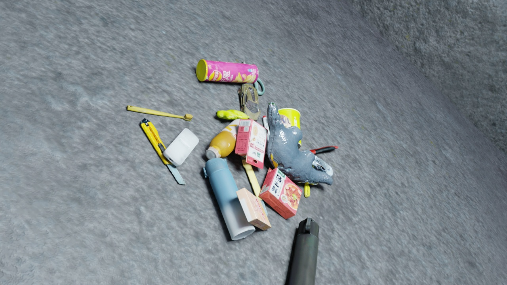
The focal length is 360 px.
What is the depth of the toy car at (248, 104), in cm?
126.0
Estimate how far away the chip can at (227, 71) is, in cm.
124.6
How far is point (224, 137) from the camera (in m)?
1.031
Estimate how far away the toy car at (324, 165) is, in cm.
127.6
